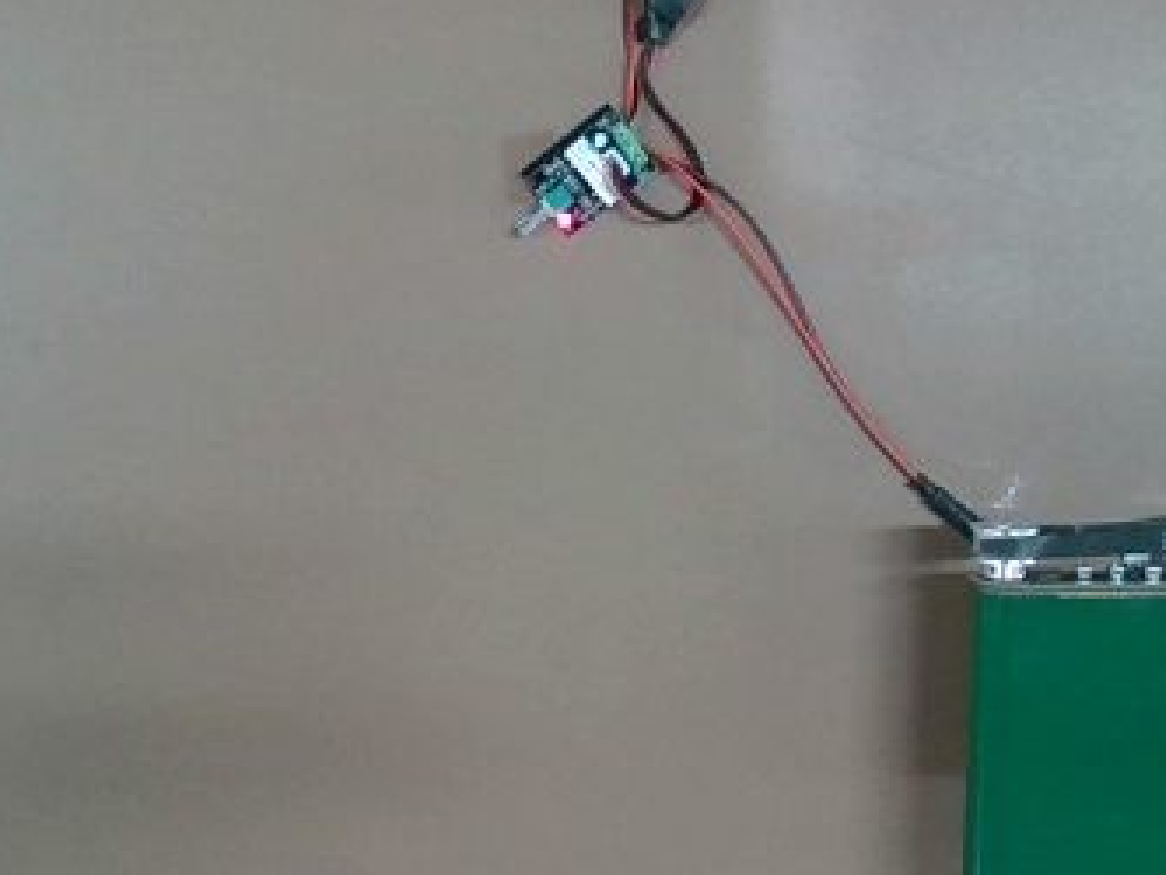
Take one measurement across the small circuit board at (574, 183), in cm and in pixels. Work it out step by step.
Actual size ≈ 6.7 cm
Endpoints: (515, 231), (635, 135)
Size in the image = √((635 - 515)² + (231 - 135)²) = 154 px
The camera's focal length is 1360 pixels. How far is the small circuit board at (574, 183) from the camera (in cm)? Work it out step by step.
Distance from the camera = focal length · actual size / size in the image = 1360 · 6.7 / 154 = 59.2 cm
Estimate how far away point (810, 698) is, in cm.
63.0
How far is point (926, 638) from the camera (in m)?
0.627
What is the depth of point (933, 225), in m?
0.602
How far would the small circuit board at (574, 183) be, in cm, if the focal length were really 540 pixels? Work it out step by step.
Distance from the camera = focal length · actual size / size in the image = 540 · 6.7 / 154 = 23.5 cm
